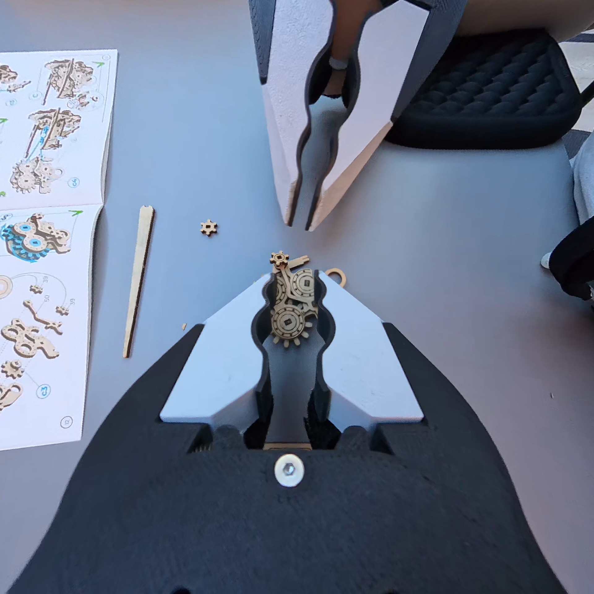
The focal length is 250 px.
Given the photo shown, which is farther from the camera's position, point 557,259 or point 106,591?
point 557,259

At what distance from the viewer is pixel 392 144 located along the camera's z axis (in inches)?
8.00

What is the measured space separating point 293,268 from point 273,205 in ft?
0.170

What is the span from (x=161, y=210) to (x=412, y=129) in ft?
0.651

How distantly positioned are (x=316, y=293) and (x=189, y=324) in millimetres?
87

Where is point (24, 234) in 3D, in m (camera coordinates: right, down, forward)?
(-0.179, -0.041, 0.163)

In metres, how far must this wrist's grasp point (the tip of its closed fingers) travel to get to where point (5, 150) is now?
0.236

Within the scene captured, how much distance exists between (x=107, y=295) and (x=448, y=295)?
0.748ft

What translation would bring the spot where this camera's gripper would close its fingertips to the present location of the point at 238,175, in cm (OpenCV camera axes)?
(-4.4, -7.8, 3.7)

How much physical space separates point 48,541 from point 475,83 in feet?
1.064

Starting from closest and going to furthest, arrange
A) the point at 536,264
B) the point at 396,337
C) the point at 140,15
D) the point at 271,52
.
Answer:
1. the point at 396,337
2. the point at 271,52
3. the point at 536,264
4. the point at 140,15

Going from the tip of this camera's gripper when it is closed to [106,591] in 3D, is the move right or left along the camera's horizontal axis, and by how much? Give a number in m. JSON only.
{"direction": "left", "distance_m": 0.028}

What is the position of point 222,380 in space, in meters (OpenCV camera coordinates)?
(-0.022, 0.025, 0.073)

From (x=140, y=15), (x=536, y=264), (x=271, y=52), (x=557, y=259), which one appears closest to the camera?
(x=271, y=52)

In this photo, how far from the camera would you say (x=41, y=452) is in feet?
0.452

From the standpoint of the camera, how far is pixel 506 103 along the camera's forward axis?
0.193 meters

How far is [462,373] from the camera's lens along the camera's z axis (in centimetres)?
15.9

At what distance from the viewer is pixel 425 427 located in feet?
0.201

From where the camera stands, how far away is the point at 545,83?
20.3 cm

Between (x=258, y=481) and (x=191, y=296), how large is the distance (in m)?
0.136

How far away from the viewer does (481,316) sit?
16.9cm

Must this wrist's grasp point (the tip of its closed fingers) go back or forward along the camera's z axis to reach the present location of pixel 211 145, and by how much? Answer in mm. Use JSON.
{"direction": "forward", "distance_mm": 43}

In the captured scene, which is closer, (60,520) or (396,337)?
(60,520)

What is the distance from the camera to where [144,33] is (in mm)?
223

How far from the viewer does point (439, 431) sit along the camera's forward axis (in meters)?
0.060

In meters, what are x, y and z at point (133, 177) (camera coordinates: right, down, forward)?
(-0.121, -0.089, 0.185)

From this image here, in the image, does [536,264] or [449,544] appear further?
[536,264]
